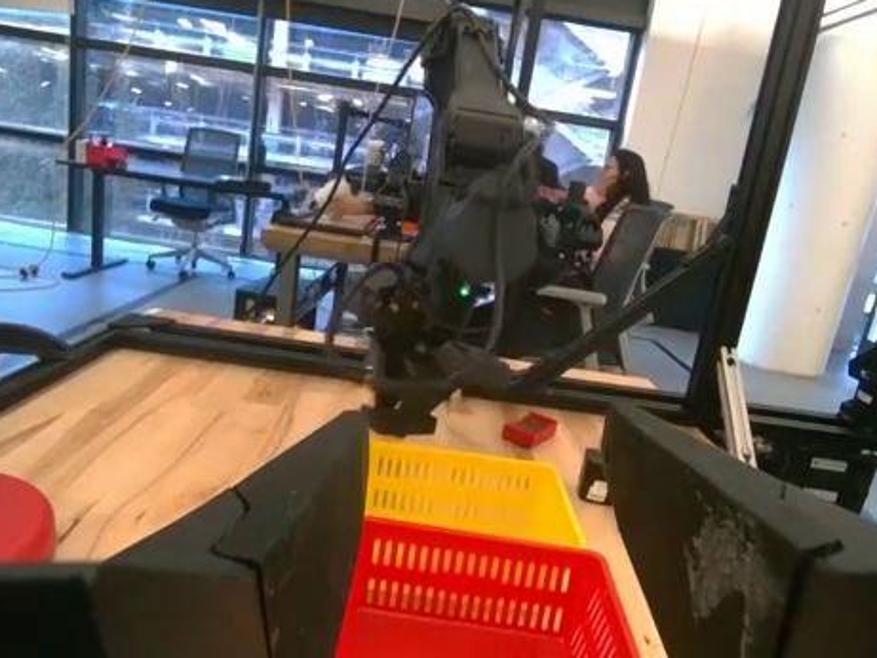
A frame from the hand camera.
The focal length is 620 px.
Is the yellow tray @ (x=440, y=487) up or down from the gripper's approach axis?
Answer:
down
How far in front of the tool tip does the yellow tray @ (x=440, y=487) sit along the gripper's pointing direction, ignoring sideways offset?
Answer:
30.1cm
